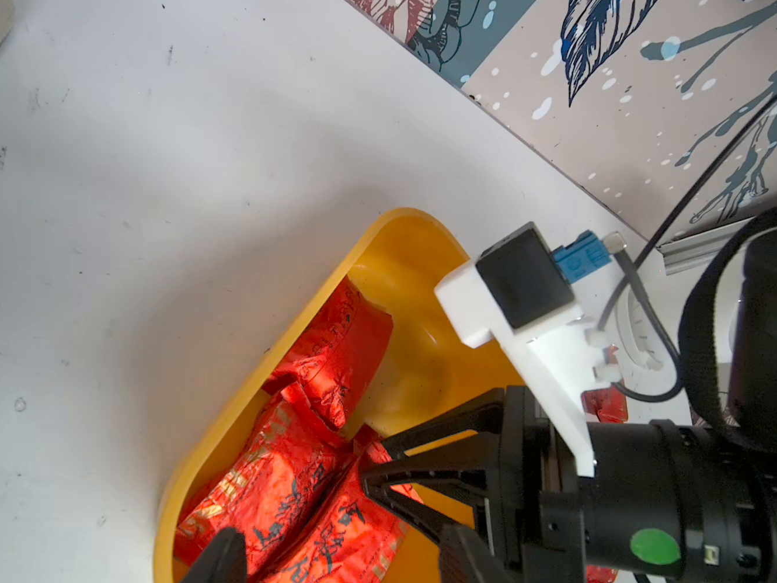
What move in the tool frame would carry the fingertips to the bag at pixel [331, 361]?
0.9 cm to the left, 3.8 cm down, 13.4 cm forward.
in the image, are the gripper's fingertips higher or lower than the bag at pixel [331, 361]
Lower.
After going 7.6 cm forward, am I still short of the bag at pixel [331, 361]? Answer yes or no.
Yes.
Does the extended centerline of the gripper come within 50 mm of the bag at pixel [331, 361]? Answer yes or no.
Yes.
